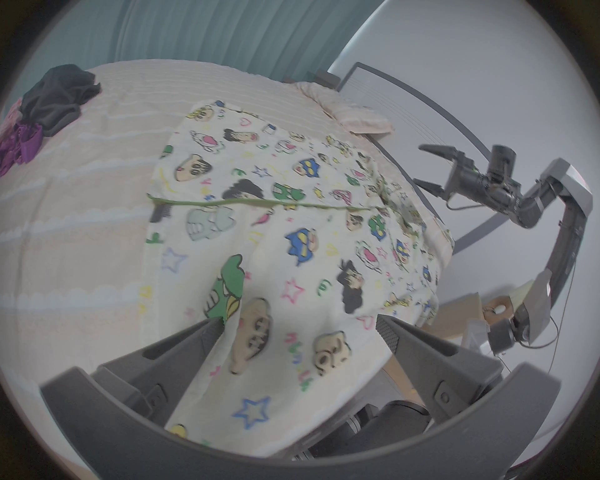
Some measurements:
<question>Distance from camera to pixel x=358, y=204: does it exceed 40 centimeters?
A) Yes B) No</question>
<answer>B</answer>
